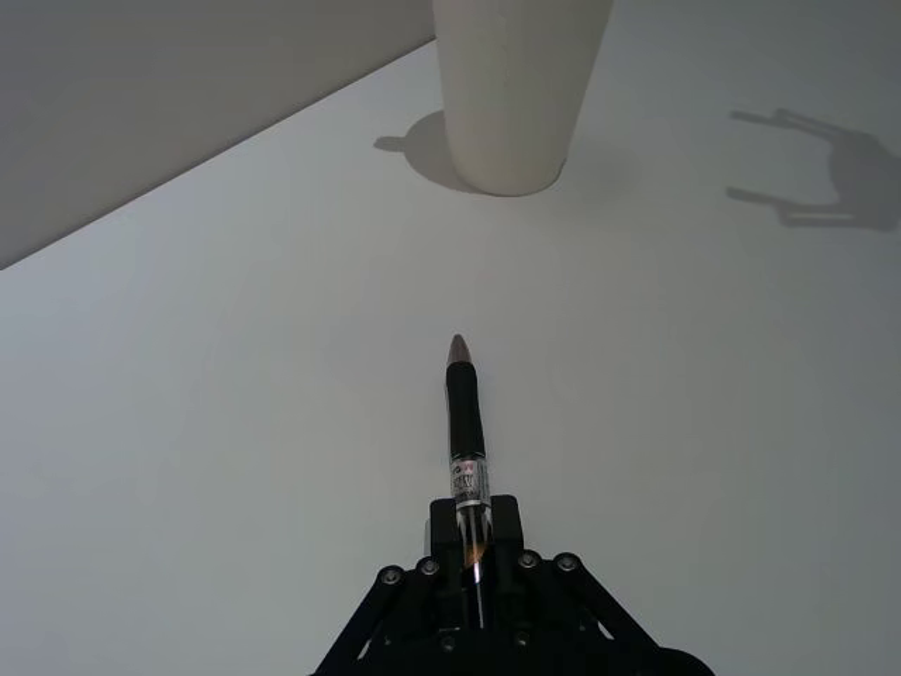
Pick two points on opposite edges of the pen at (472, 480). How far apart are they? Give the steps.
True span ≈ 1.1 cm
Edges: (452, 482), (488, 480)
Span in the image = √((488 - 452)² + (482 - 480)²) = 36 px
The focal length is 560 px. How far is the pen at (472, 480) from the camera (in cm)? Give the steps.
Depth = focal length · true span / span in the image = 560 · 1.1 / 36 = 17.1 cm
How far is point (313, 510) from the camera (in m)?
0.18
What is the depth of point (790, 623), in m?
0.17
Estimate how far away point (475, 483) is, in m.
0.17
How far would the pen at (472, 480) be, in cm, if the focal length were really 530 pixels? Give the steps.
Depth = focal length · true span / span in the image = 530 · 1.1 / 36 = 16.2 cm
